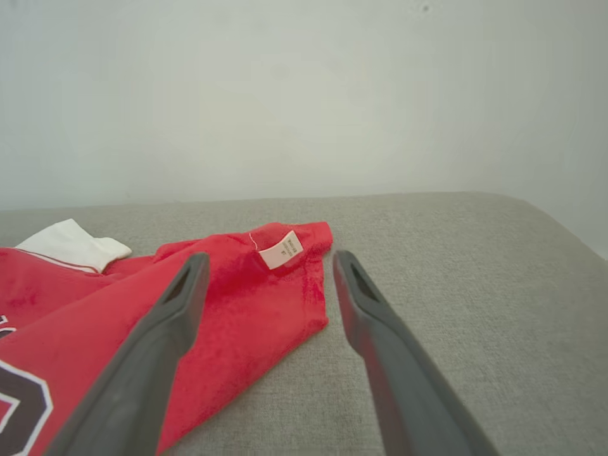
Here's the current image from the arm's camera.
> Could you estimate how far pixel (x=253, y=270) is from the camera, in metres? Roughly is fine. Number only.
0.24
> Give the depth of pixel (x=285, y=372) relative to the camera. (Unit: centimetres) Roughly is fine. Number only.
20
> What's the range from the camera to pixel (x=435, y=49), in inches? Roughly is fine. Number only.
19
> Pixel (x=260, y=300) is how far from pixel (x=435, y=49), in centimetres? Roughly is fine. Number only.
46
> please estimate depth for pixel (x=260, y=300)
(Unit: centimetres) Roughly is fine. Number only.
24
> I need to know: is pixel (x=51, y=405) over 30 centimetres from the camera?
Nope
